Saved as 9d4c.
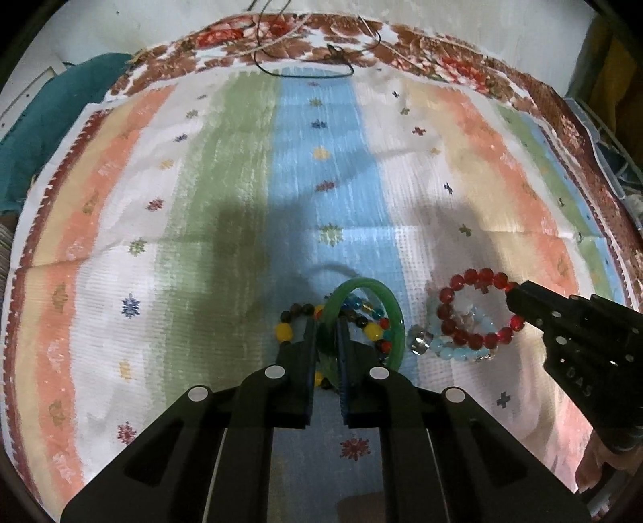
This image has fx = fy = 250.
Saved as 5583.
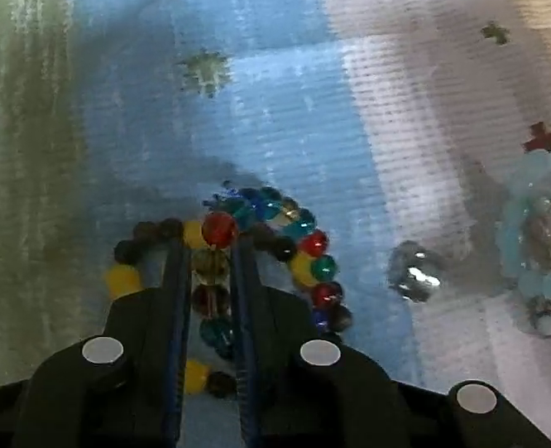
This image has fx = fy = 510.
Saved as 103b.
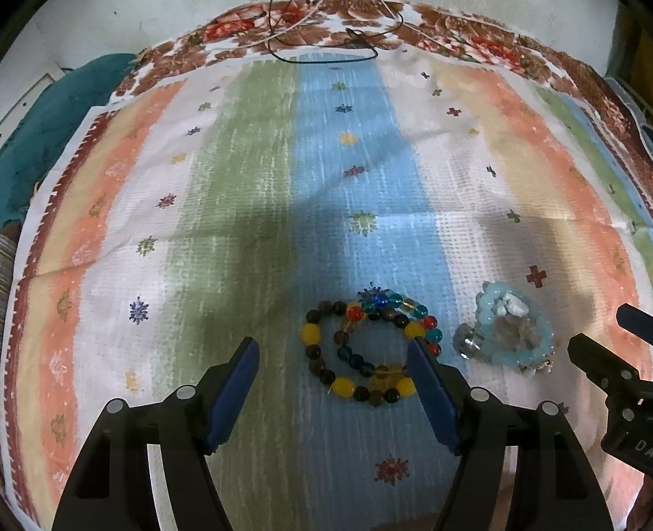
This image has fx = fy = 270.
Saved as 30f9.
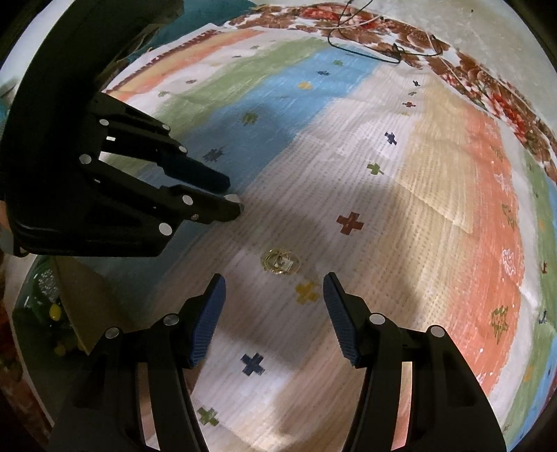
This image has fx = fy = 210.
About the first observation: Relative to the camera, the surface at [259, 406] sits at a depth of 60 mm.
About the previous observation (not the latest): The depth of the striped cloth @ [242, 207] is 209 mm.
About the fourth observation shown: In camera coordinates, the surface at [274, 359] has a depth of 110 mm.
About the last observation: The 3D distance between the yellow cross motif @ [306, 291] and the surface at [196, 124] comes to 211 mm.
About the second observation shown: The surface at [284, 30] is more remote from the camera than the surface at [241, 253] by 88 mm.
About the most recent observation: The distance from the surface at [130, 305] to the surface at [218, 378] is 86 mm.
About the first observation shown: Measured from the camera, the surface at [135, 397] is 132 mm away.
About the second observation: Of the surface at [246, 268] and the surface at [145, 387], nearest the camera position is the surface at [145, 387].
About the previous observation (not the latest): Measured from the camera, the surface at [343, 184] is 213 mm away.
